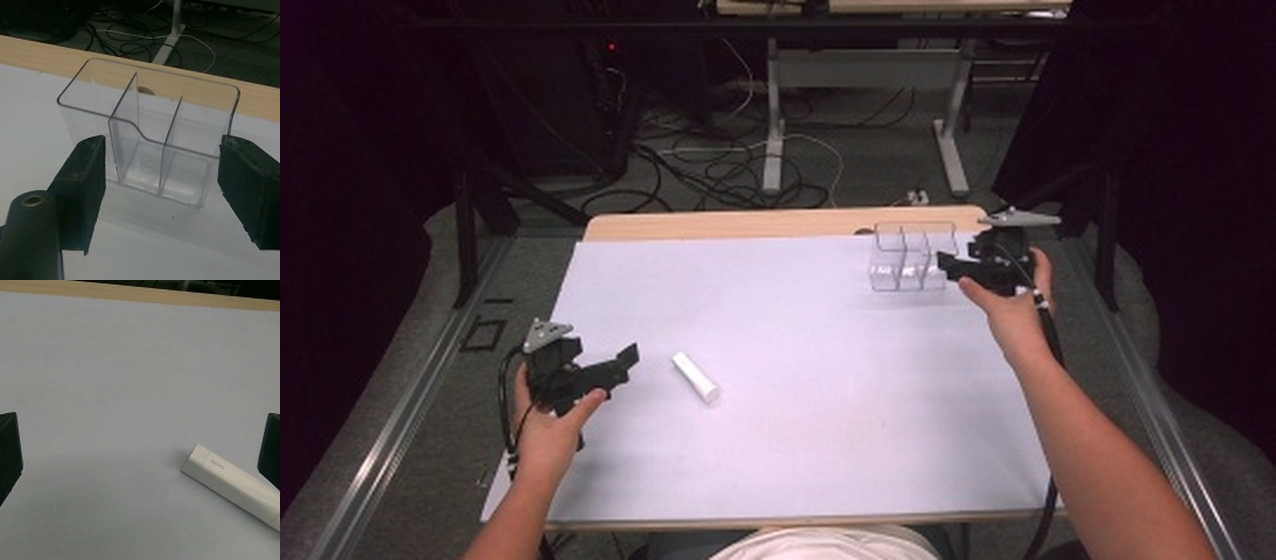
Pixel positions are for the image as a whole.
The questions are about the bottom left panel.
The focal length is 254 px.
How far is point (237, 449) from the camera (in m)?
0.233
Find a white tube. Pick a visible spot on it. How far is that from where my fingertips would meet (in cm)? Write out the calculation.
Where the fingertips would meet: at (146, 424), depth ≈ 11.2 cm
White tube: at (244, 489), depth ≈ 18.2 cm
Forward = object depth − fingertip depth = 18.2 − 11.2 = 7.0 cm
Right of the fingertips ≈ 7.7 cm
Down from the fingertips ≈ 4.8 cm
Total distance = √(forward² + right² + down²) = √(7.0² + 7.7² + 4.8²) = 11.5 cm
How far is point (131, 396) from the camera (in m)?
0.249
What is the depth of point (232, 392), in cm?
28.6
